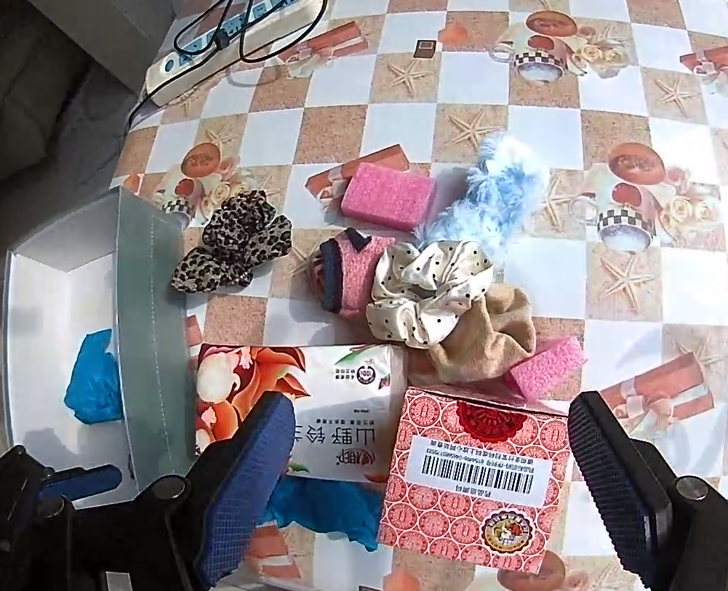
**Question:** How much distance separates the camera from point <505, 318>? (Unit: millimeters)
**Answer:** about 281 mm

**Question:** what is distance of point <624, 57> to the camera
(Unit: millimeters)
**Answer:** about 336 mm

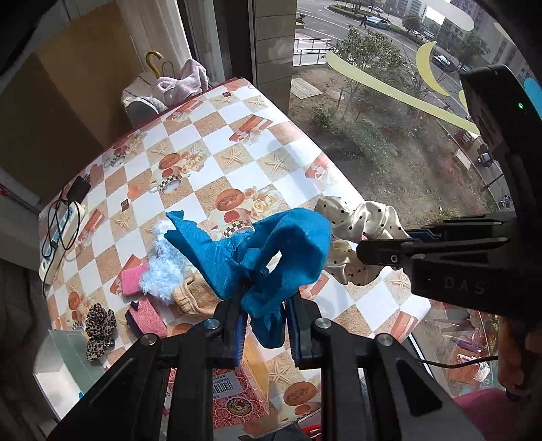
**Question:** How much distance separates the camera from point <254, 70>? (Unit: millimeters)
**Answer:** about 566 mm

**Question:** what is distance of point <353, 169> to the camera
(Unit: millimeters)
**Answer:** about 1218 mm

